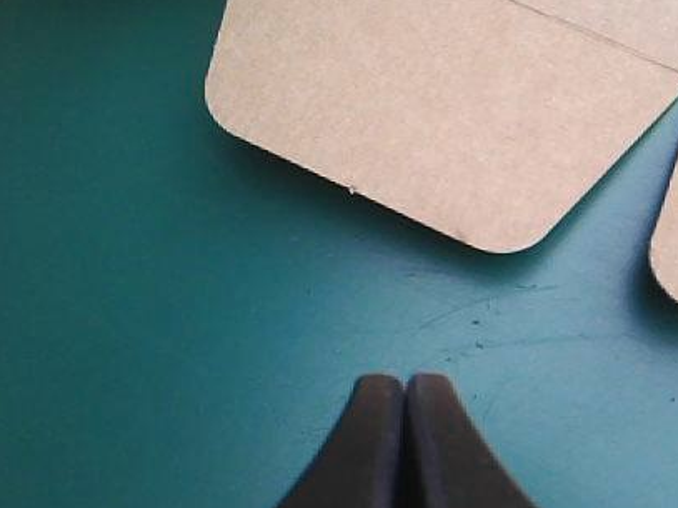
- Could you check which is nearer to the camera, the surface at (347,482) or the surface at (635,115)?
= surface at (347,482)
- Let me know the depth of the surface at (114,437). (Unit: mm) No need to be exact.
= 295
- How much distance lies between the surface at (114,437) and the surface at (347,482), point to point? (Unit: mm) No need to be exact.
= 223
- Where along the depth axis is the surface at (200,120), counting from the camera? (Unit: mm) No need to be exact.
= 322
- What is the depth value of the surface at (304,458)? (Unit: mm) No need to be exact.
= 280
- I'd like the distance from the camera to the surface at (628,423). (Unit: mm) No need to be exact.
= 263
